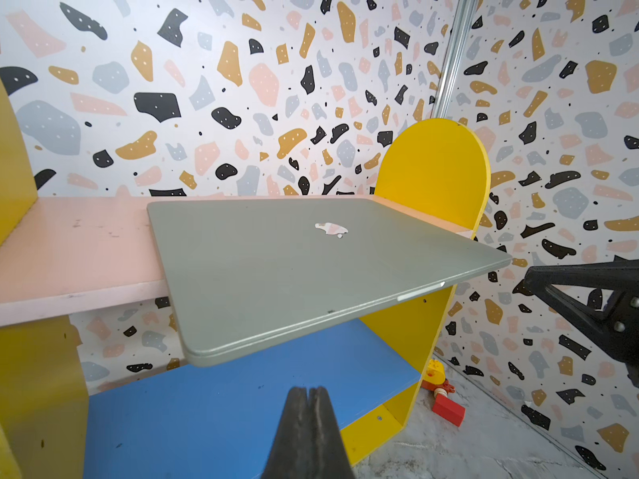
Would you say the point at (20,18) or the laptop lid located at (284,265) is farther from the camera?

The point at (20,18), I'd say.

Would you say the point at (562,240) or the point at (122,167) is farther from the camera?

The point at (562,240), I'd say.

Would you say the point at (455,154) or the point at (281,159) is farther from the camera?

The point at (281,159), I'd say.

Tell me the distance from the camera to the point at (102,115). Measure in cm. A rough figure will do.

It's 34 centimeters away.

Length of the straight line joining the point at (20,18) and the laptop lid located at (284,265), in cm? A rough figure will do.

roughly 38 centimeters

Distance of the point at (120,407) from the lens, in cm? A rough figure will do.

Looks like 35 centimeters.

